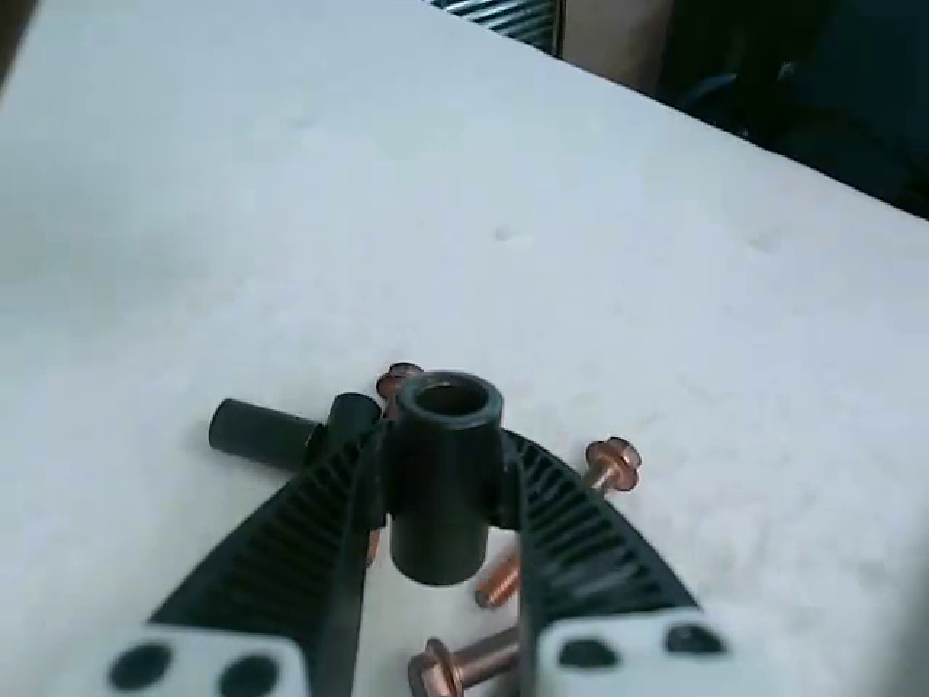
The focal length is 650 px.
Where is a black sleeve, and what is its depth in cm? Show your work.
Location: (440, 507)
Endpoints: (420, 582), (462, 371)
Span in pixels = sqrt((462 - 420)^2 + (582 - 371)^2) = 215 px
Actual span: about 4.4 cm
Distance = focal length * actual span / span in pixels = 650 * 4.4 / 215 = 13.3 cm
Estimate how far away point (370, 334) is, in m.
0.279
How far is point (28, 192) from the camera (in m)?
0.322
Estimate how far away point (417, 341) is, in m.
0.278
